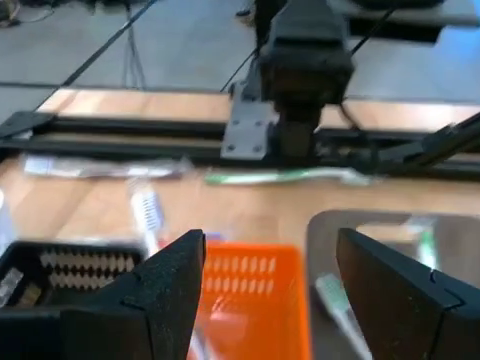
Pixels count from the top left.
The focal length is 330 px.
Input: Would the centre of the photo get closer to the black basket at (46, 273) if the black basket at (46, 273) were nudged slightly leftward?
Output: No
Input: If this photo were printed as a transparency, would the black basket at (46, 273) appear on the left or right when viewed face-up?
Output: Left
